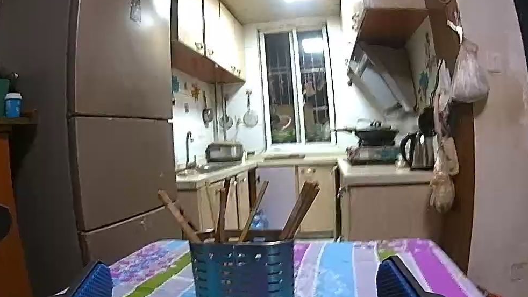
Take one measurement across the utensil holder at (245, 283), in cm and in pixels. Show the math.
Actual size ≈ 13.9 cm
Opposite edges: (194, 284), (294, 280)
Size in pixels = √((294 − 194)² + (284 − 280)²) = 100 px
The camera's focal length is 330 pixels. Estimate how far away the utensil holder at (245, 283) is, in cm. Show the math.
Distance from the camera = focal length × actual size / size in pixels = 330 × 13.9 / 100 = 45.9 cm
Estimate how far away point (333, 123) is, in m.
3.52
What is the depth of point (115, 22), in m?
1.02
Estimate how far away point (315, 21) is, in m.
3.40
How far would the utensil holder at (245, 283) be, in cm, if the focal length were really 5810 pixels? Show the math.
Distance from the camera = focal length × actual size / size in pixels = 5810 × 13.9 / 100 = 807.6 cm
